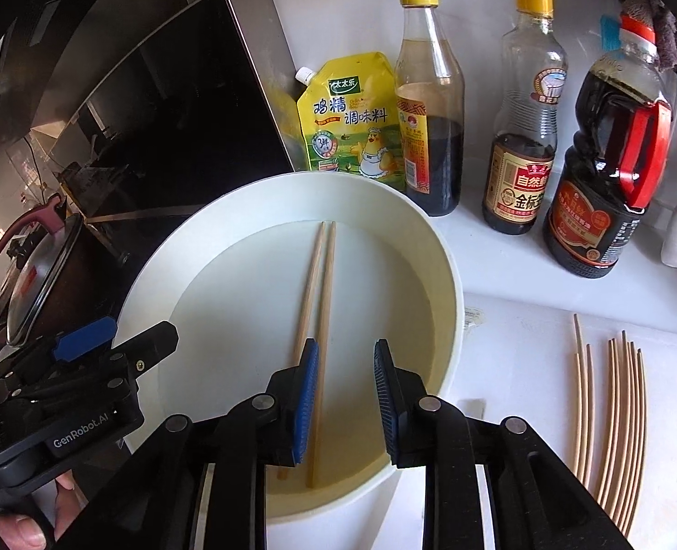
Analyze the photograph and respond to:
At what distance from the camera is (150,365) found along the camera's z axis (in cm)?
11.5

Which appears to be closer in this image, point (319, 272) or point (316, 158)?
point (319, 272)

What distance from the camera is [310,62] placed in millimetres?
268

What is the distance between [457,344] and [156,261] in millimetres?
278

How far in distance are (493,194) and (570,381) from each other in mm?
191

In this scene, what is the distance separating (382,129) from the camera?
292 mm

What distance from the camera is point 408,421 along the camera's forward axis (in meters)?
0.071

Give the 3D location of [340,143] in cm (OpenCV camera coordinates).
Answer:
(0.2, -15.8, 31.7)

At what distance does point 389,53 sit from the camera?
0.234m

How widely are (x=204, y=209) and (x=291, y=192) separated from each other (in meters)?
0.095

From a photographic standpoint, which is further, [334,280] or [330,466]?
[334,280]

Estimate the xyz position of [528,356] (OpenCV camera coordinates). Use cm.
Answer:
(14.7, 6.2, 17.7)

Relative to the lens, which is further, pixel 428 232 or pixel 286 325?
pixel 286 325

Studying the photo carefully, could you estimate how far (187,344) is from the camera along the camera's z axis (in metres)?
0.241

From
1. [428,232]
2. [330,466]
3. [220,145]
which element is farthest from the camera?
[220,145]

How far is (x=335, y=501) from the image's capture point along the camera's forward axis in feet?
0.330

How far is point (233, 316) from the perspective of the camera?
24.8 centimetres

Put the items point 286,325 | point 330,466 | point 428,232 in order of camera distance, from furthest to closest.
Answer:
point 286,325 > point 428,232 > point 330,466

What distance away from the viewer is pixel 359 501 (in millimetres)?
153

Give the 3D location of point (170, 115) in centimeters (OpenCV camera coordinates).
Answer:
(-22.0, -20.9, 27.8)

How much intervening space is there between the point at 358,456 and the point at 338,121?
333mm

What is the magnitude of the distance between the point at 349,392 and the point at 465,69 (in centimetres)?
33.0

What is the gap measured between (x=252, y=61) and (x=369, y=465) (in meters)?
0.351
